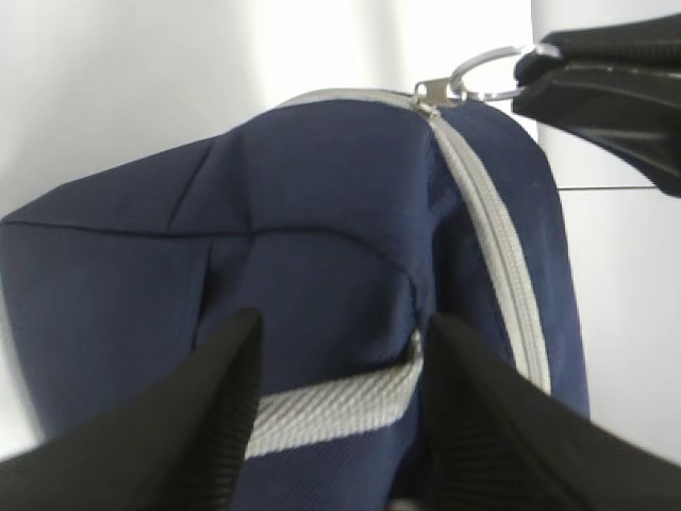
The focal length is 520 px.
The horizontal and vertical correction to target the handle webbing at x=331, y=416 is 4 millimeters to the left and 12 millimeters down.
